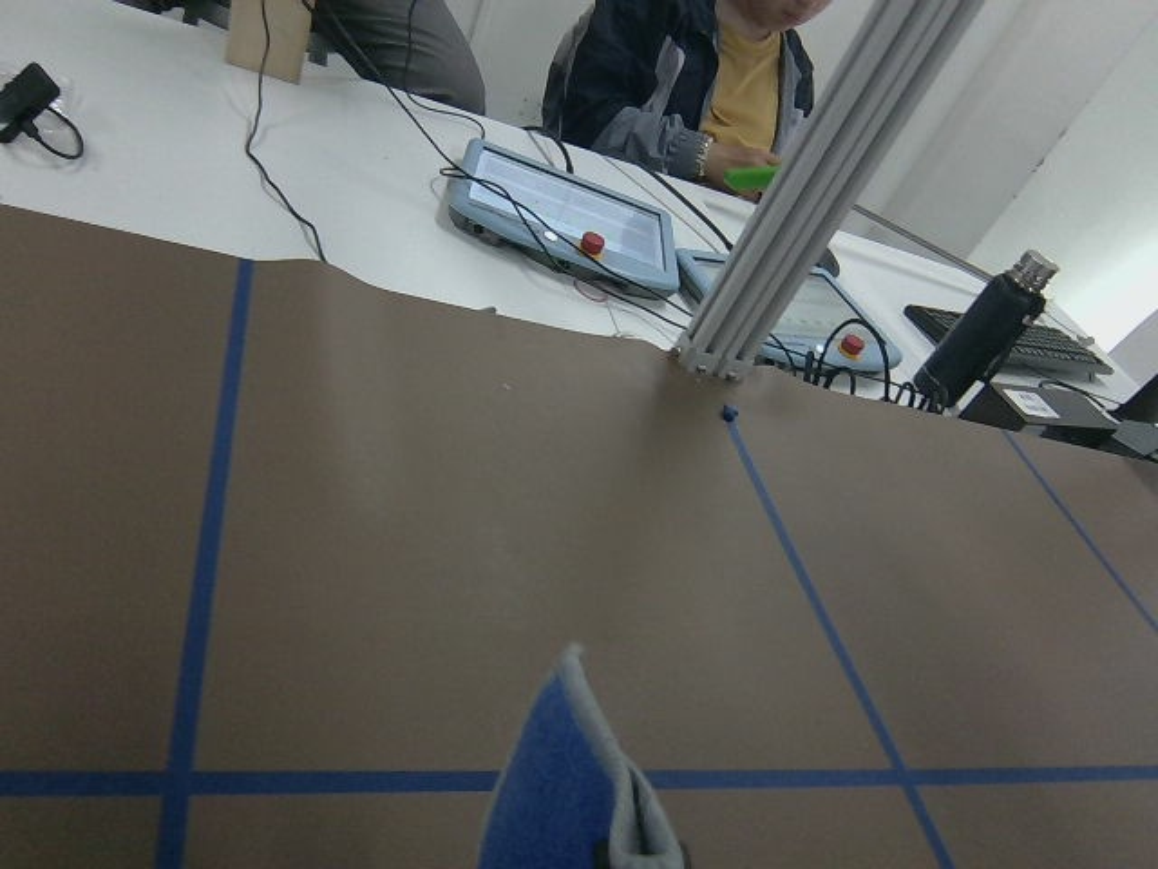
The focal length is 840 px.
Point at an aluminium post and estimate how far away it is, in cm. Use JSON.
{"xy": [816, 200], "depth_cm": 64.8}
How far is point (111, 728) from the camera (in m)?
0.354
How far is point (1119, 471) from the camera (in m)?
0.996
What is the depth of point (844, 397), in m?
0.850
